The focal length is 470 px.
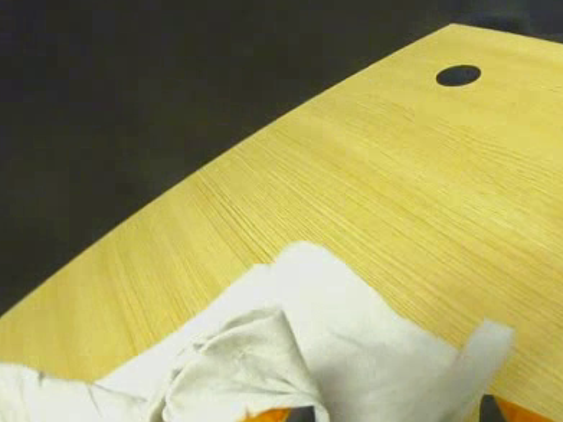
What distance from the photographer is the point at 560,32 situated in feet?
1.710

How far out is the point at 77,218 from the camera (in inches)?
18.84

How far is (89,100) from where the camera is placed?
41.3 centimetres

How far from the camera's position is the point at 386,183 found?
0.394 meters

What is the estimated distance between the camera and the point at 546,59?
17.35 inches

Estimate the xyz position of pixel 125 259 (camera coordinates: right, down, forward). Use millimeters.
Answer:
(-166, 57, 467)

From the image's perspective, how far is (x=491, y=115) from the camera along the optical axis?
1.325 ft

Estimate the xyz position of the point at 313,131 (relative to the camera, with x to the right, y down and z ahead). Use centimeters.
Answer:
(3.3, -9.8, 49.7)

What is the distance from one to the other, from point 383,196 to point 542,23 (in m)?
0.427

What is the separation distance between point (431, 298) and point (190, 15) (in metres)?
0.359

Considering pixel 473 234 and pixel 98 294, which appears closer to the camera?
pixel 473 234

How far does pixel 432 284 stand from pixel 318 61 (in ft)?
1.118

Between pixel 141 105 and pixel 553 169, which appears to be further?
pixel 141 105

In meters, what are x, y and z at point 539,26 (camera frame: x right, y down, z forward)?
(0.351, -0.307, 0.533)

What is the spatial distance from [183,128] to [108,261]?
179 mm

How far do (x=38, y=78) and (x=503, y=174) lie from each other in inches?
16.76

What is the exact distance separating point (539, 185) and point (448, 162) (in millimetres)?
87

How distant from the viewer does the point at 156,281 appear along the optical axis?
42.5cm

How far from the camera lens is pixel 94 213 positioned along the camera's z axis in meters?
0.488

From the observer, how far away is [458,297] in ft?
0.923

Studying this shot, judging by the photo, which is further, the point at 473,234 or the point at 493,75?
the point at 493,75
